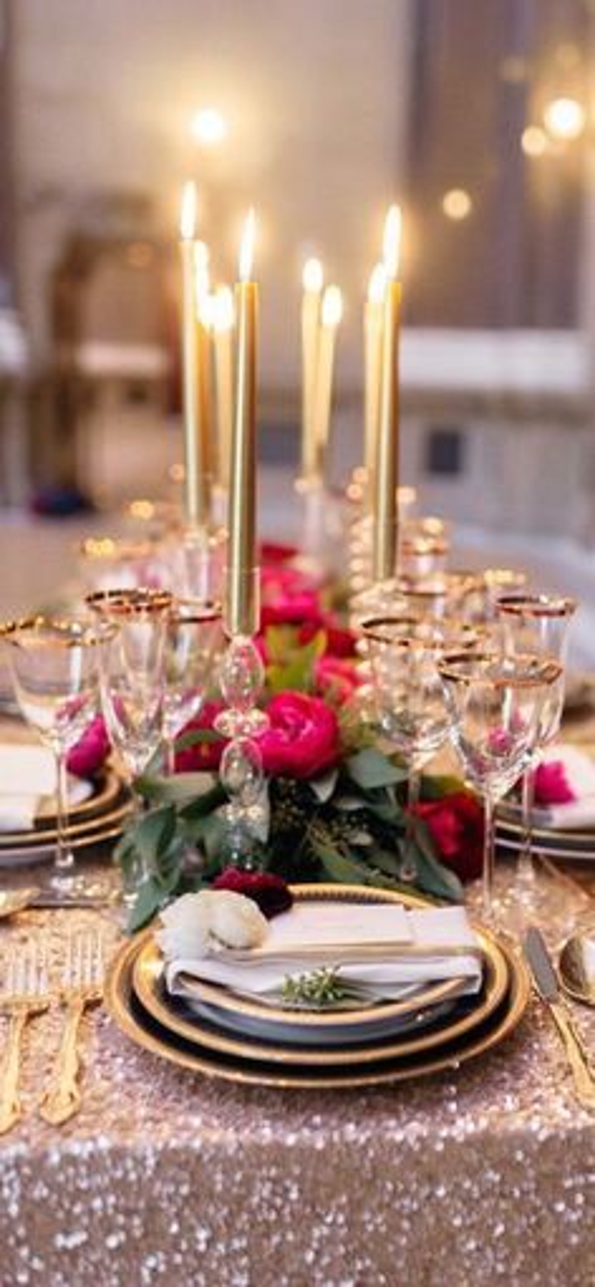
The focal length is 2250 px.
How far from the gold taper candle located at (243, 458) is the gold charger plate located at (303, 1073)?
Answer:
0.47 m
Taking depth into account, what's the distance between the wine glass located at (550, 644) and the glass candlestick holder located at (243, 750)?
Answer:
0.36 m
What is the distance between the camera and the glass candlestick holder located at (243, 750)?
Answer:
1.78 m
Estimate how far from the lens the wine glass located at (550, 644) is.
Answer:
2.01 m
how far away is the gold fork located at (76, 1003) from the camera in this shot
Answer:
1.66 m
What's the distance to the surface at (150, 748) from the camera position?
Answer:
1.88 m
